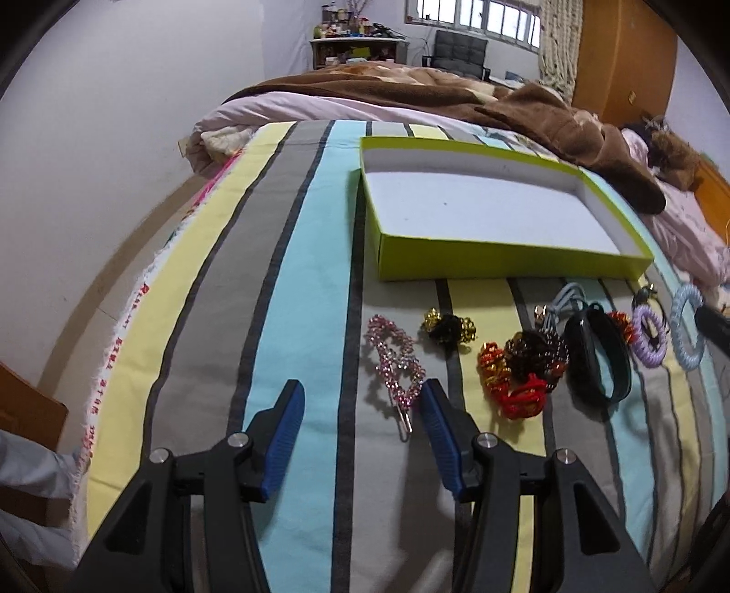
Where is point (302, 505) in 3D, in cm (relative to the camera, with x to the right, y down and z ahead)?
(-2.4, 7.9, 9.5)

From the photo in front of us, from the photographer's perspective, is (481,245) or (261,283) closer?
(481,245)

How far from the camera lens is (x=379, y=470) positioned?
4.15 inches

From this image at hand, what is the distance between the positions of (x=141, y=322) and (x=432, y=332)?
176mm

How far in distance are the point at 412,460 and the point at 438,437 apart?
27 millimetres

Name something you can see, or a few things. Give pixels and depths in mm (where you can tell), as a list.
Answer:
- light blue coil tie [687,329]
- black watch band [593,356]
- purple coil tie [650,337]
- pink beaded clip [395,360]: 134 mm
- shallow lime-green box [502,262]: 152 mm
- striped cloth [300,283]: 161 mm

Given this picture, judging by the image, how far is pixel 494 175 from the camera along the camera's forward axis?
24.6cm

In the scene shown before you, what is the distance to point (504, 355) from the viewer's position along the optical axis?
13.1 centimetres

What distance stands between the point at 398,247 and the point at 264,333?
0.270ft

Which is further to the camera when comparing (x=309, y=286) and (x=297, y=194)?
(x=297, y=194)

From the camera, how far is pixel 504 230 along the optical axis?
193 mm

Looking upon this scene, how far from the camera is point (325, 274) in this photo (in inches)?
6.49

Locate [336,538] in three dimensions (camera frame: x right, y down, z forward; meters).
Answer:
(-0.010, 0.092, 0.087)

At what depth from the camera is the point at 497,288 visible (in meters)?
0.16

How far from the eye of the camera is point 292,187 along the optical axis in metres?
0.22

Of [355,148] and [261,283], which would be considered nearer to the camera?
[261,283]

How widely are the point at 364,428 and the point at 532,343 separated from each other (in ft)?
0.30

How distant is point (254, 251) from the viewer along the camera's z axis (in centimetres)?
17.5
